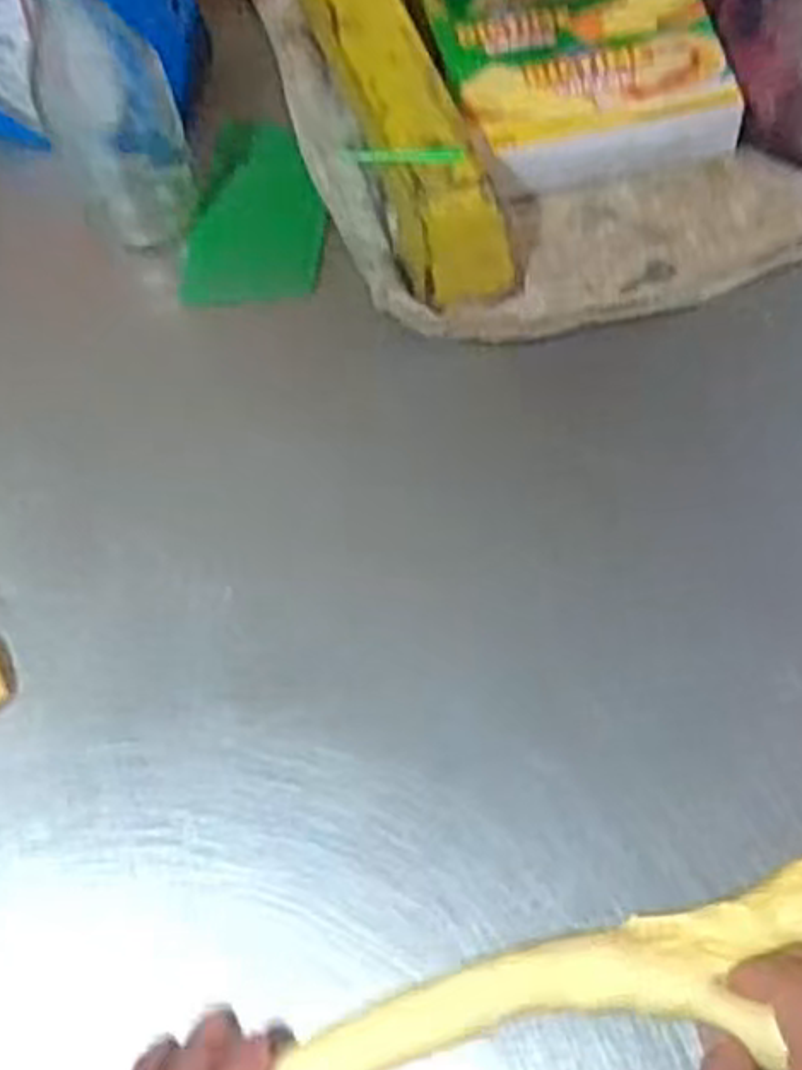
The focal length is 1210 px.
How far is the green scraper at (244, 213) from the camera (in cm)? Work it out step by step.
Endpoints: (253, 122), (253, 302)
True span ≈ 10.4 cm
Span in pixels = 302 - 122 = 180 px
Distance = focal length × true span / span in pixels = 1210 × 10.4 / 180 = 69.9 cm
